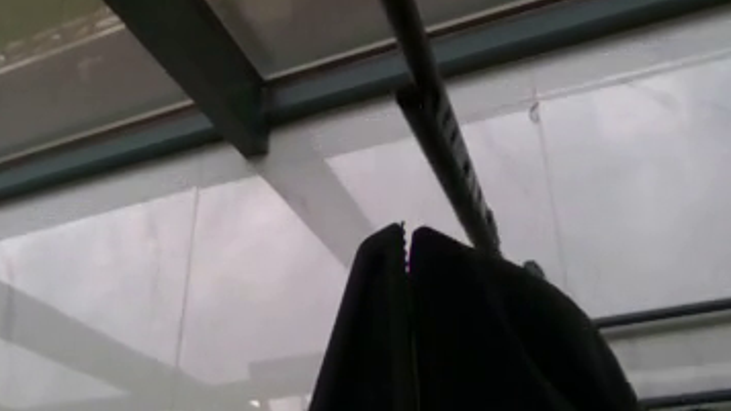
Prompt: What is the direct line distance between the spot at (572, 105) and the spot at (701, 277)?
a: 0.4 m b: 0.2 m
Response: a: 0.4 m

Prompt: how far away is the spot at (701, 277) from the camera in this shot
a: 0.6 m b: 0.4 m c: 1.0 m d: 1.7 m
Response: c: 1.0 m

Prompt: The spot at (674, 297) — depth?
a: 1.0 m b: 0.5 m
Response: a: 1.0 m

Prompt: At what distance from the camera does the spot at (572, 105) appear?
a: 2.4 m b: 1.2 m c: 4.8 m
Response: b: 1.2 m

